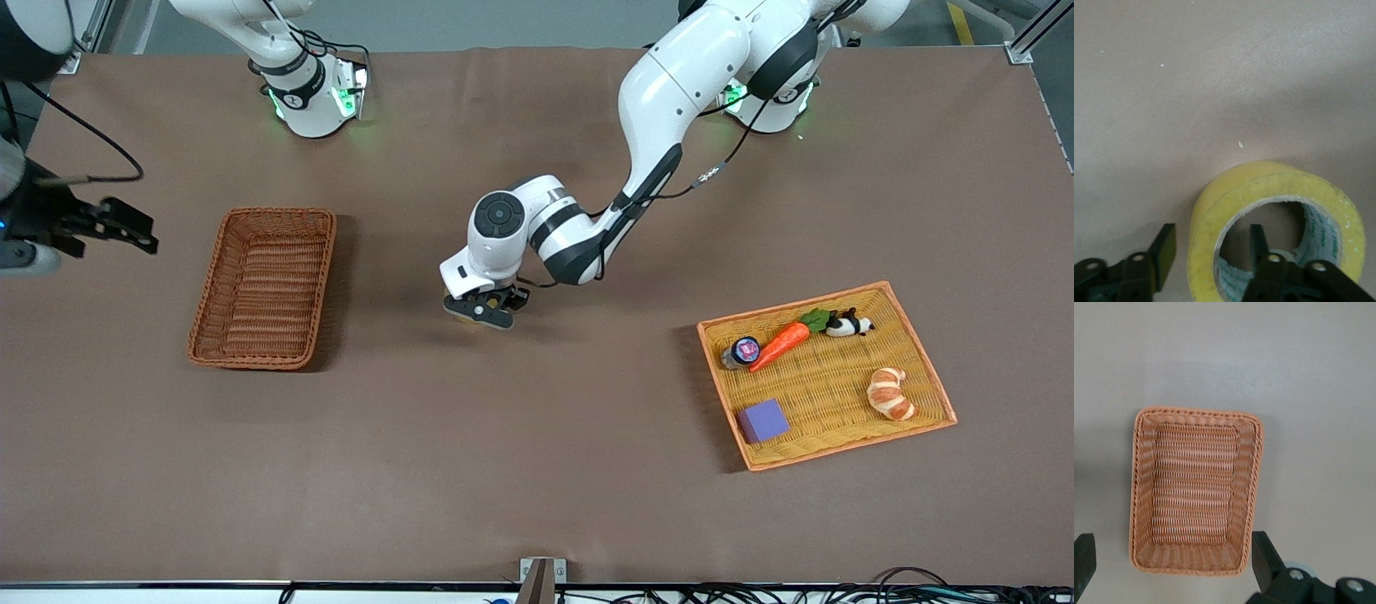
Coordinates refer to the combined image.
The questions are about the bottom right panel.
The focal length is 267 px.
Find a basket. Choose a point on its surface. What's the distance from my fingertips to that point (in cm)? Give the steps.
Where the fingertips would meet: at (1173, 537), depth ~ 16.4 cm
Basket: at (1196, 487), depth ~ 57.5 cm
Ahead = object depth - fingertip depth = 57.5 - 16.4 = 41.1 cm
Right of the fingertips ~ 2.3 cm
Down from the fingertips ~ 4.4 cm
Distance = sqrt(ahead**2 + right**2 + down**2) = sqrt(41.1**2 + 2.3**2 + 4.4**2) = 41.4 cm
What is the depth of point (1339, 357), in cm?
53.2
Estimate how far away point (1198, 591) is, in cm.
61.0
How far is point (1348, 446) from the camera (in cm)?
56.0
